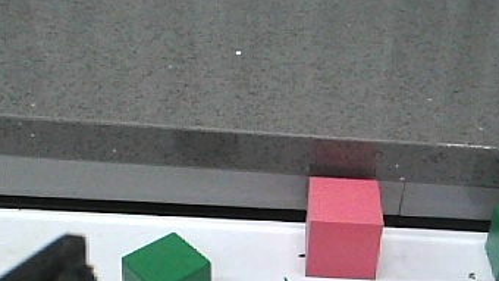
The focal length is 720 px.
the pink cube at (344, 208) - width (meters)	0.058
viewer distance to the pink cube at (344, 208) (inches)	23.0
